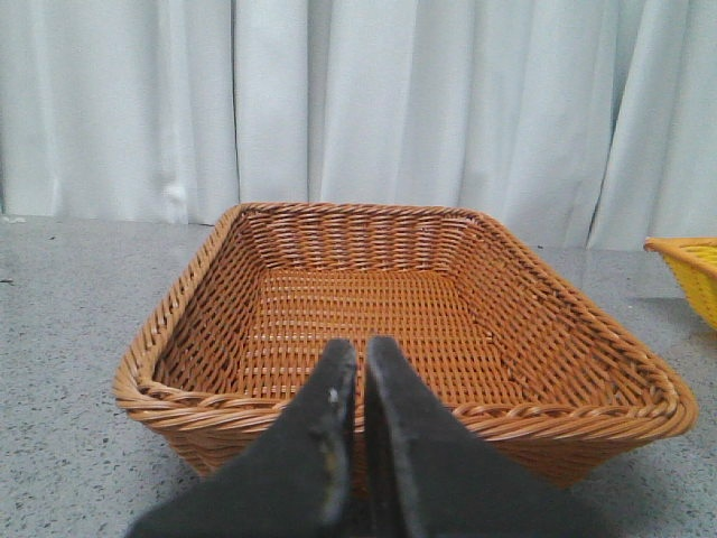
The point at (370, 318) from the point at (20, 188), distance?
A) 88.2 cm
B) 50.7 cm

B)

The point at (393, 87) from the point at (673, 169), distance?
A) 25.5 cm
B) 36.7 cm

B)

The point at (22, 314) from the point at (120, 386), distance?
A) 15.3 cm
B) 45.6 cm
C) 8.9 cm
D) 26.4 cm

D)

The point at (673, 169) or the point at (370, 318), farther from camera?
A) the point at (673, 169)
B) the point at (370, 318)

A)

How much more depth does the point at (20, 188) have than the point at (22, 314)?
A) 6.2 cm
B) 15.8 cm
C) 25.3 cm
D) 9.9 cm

C)

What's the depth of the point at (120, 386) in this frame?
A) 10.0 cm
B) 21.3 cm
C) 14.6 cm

B)

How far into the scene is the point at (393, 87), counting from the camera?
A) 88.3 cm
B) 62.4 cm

B)

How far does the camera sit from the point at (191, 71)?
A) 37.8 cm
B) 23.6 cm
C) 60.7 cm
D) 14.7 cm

C)

